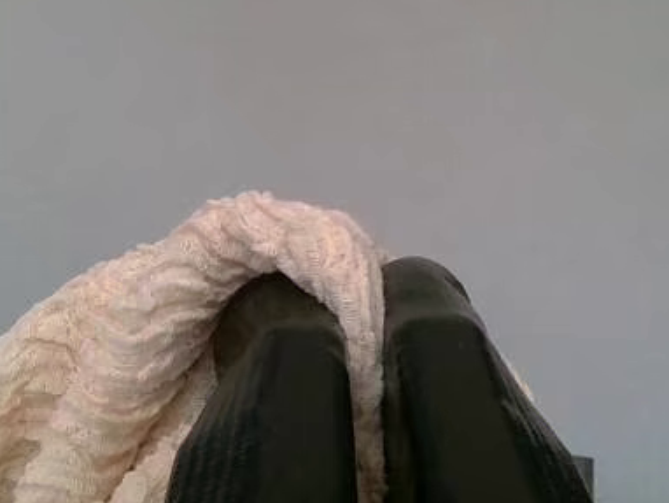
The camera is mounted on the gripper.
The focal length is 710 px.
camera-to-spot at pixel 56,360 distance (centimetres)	9
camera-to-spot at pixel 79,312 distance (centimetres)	9
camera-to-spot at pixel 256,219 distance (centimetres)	8
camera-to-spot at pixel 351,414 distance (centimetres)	7
